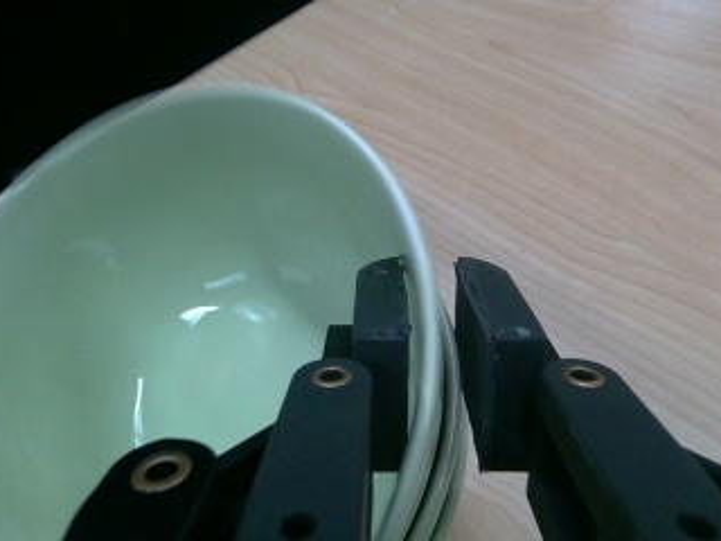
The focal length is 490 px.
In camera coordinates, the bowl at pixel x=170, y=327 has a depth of 6.9 in.
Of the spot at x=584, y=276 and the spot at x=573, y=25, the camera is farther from the spot at x=573, y=25.
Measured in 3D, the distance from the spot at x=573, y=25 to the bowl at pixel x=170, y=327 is 11.8 in.
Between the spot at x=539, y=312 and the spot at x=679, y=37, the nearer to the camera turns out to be the spot at x=539, y=312.
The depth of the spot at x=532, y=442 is 2.7 in.
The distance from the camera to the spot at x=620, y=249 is 8.0 in.
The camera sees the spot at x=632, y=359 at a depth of 6.9 in.
